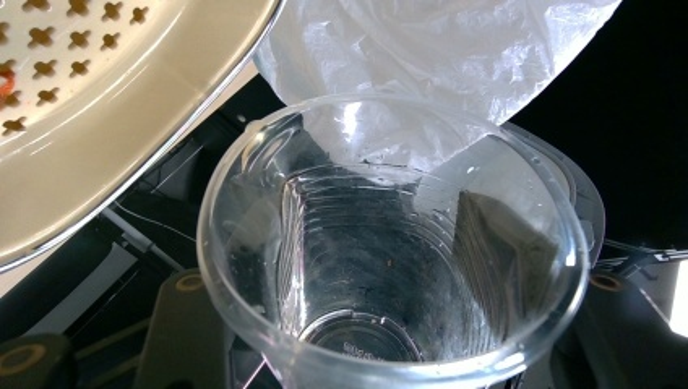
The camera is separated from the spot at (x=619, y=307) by 6.4cm.
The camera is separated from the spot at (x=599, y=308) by 6.4cm.
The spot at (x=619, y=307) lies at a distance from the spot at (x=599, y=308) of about 0.4cm.
